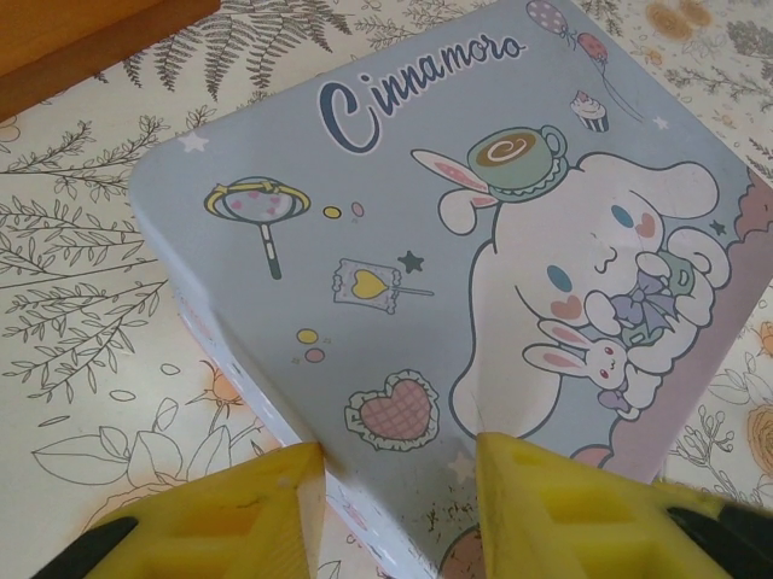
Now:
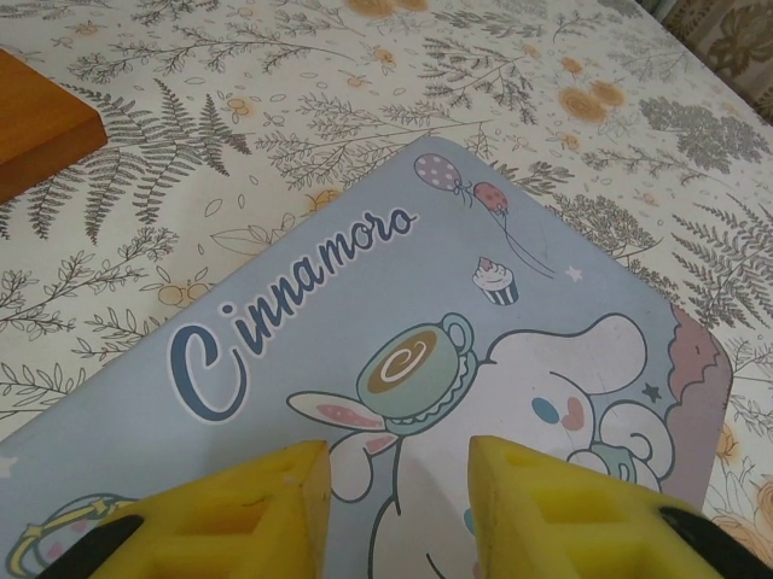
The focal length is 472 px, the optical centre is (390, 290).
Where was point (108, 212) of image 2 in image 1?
[225, 73]
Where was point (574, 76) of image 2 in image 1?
out of view
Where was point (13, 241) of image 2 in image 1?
[145, 90]
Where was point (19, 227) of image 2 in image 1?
[149, 78]
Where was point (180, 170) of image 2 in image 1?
[287, 42]
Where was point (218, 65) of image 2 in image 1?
out of view
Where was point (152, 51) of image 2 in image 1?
out of view
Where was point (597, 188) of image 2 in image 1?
hidden
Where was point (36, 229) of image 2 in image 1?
[164, 81]
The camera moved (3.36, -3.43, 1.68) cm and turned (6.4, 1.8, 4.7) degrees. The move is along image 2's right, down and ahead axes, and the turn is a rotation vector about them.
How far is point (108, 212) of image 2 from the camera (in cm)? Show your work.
In image 1: (225, 73)
Lens distortion: small
Corrected for the turn = (225, 73) rotated by (-6.4, -1.8, -4.7) degrees = (201, 146)
Parallax in x = 201 - 108 = 93 px
Pixels from centre = 201 - 390 = -189 px
Depth = (focal length × move right - pixels from centre × move ahead) / parallax = (472 × 3.36 - (-189) × 1.68) / 93 = (1585.92 - (-317.52)) / 93 = 1903.44 / 93 = 20.5 cm
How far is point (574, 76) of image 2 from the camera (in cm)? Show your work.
In image 1: out of view, so can't triangulate
Depth by eye ≈ 38.2 cm
